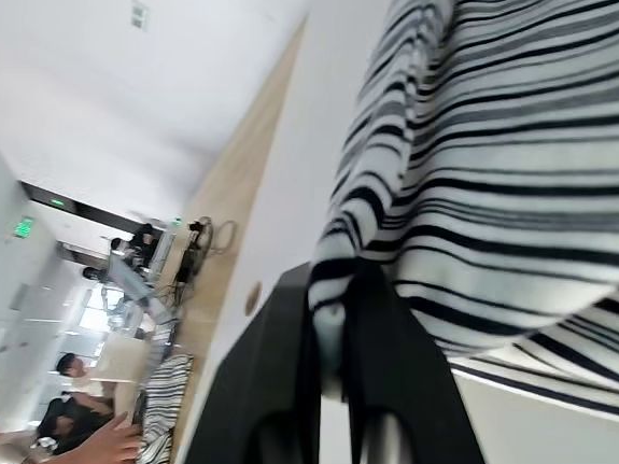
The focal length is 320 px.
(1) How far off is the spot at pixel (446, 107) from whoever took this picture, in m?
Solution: Approx. 0.153 meters
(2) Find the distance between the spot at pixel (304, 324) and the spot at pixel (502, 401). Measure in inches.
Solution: Approx. 5.0 inches
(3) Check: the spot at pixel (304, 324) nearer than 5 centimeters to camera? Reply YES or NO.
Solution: NO
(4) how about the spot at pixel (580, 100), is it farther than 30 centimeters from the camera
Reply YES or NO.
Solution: NO
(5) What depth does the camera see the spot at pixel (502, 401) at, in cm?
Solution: Approx. 13.9 centimeters
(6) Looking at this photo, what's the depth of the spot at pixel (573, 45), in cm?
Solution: Approx. 14.3 centimeters
